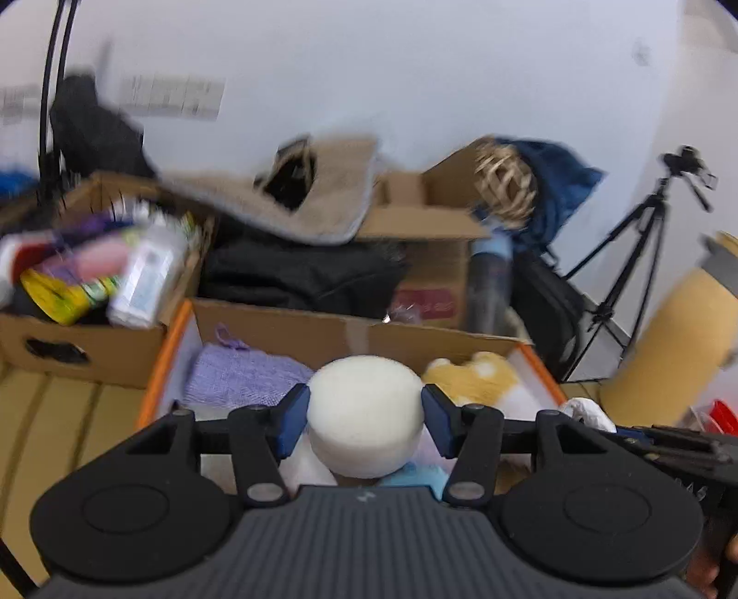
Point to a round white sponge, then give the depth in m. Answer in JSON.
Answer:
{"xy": [366, 413], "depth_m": 0.133}

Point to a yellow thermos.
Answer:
(674, 350)

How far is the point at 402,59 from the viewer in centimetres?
62.9

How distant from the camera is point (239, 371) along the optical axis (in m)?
0.247

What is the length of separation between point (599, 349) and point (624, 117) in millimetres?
946

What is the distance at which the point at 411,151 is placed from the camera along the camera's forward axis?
768 mm

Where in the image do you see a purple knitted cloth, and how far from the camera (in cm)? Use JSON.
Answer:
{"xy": [240, 376], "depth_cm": 24.2}

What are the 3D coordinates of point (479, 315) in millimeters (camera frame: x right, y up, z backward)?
(166, -12, -490)

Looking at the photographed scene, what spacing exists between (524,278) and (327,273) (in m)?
0.334

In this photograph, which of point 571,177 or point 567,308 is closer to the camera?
point 567,308

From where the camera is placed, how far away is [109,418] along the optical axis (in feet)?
0.674

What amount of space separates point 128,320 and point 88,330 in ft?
0.121

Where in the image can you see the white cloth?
[586, 413]

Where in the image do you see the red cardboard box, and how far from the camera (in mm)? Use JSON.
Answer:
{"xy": [159, 369], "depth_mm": 184}

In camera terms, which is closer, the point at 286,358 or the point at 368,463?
the point at 368,463

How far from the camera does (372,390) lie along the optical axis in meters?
0.140

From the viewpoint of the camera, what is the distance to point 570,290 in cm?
65.9

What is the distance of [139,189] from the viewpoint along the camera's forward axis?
405mm

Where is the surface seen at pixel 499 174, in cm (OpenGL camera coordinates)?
(29.5, 29.8, -68.9)

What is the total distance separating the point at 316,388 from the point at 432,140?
78.1 centimetres

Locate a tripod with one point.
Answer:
(646, 258)

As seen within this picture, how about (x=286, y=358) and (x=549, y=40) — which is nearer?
(x=286, y=358)

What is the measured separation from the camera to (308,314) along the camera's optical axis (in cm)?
28.1
